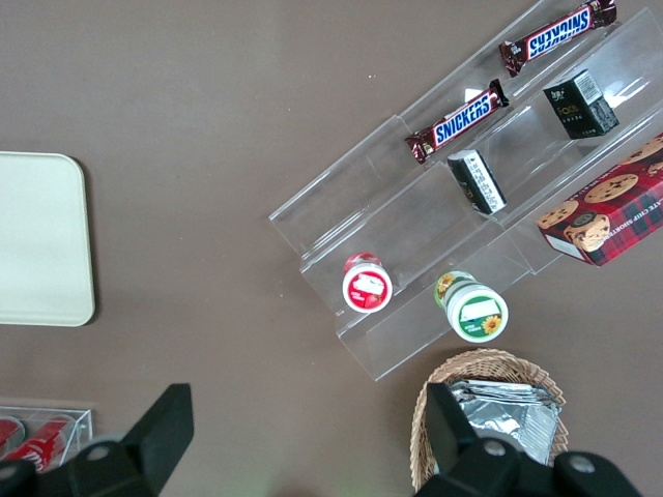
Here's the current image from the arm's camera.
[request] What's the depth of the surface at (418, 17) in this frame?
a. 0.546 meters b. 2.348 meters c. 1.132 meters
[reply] a.
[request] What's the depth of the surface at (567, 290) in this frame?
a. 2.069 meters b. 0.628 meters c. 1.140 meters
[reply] b.
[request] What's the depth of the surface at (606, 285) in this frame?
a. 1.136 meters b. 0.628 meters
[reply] b.
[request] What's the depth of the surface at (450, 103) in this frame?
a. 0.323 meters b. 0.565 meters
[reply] b.
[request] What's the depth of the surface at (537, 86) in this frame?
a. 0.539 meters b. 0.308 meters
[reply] a.
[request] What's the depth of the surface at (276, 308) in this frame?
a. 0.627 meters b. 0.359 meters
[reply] a.
